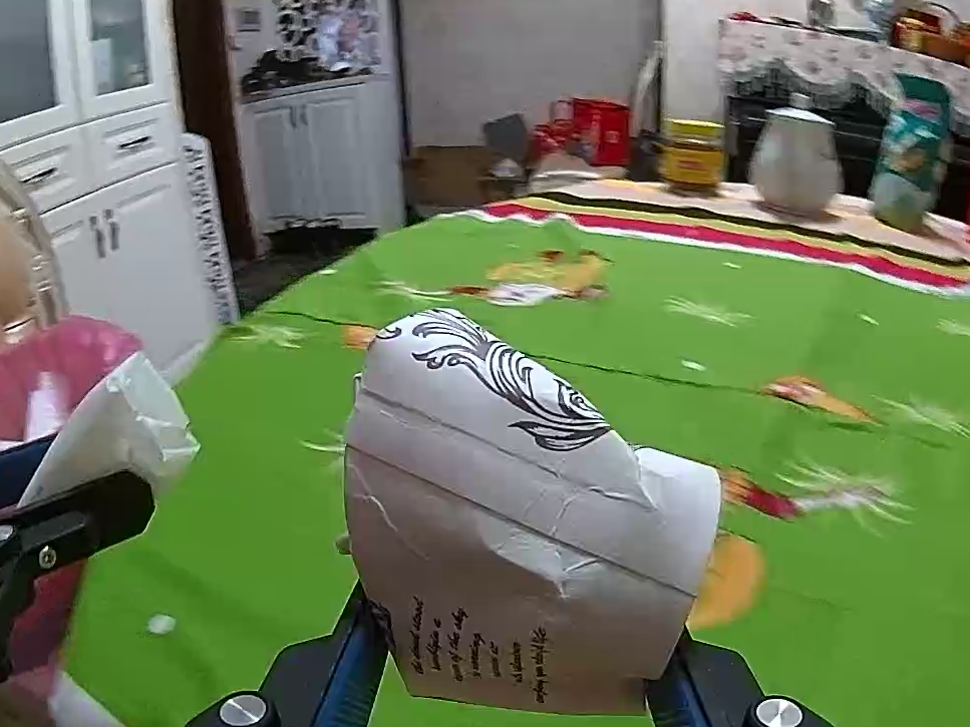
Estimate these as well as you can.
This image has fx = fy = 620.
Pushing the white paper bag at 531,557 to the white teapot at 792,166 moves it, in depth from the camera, farther
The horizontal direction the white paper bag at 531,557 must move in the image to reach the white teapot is right.
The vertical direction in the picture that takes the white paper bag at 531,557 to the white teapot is up.
